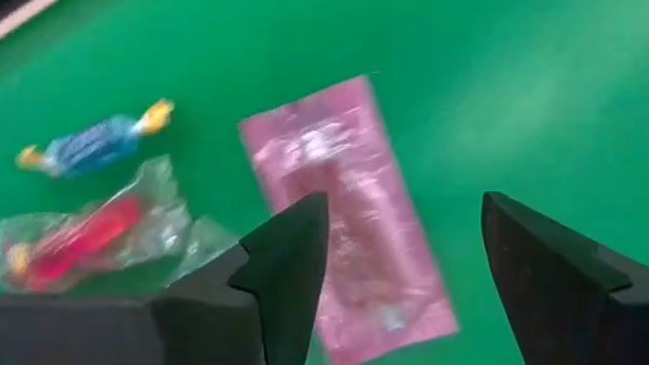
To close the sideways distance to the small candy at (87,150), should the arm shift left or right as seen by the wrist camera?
left
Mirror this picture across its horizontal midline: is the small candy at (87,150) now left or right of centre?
left
